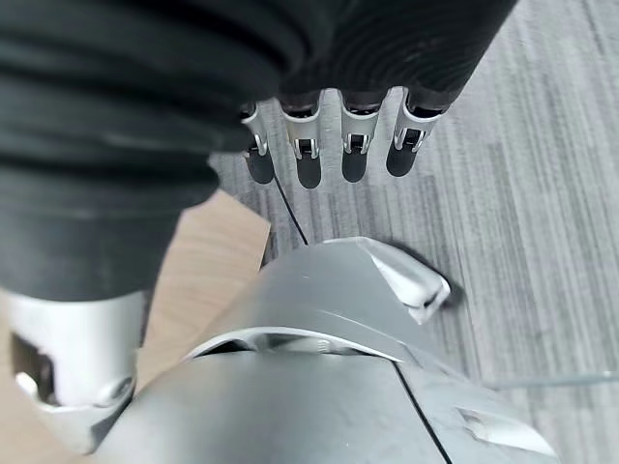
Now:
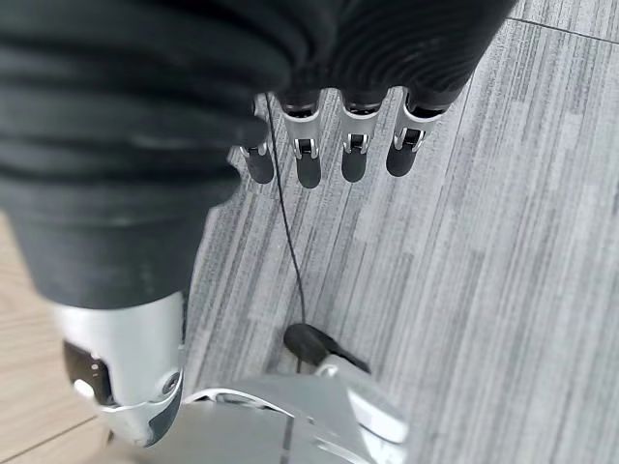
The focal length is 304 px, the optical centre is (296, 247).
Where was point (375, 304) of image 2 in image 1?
[418, 233]
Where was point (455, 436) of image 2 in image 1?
[560, 327]
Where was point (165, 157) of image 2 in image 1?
on the gripper
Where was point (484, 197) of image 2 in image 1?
[474, 92]
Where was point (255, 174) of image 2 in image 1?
on the gripper
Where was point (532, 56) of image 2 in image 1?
out of view
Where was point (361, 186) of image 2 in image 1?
hidden
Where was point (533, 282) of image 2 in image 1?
[561, 146]
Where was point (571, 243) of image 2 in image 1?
[577, 94]
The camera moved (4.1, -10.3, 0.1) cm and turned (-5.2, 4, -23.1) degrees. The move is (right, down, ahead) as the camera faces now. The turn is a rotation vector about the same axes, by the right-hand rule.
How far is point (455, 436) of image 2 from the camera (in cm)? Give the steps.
Same point in image 1: (560, 327)
Lens distortion: small
With the camera's turn undone = (560, 327) rotated by (5.2, -4, 23.1) degrees = (476, 380)
Shift in y = 380 − 436 = -56 px
Pixels from centre = 380 − 247 = 133 px
Depth = (focal length × move down − pixels from centre × move ahead) / shift = (304 × (-10.3) − 133 × 0.1) / (-56) = (-3131.2 − 13.3) / (-56) = -3144.5 / (-56) = 56.2 cm
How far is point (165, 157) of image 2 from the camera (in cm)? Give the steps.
Same point in image 1: it moves with the camera, so can't triangulate
Depth ≈ 5.4 cm
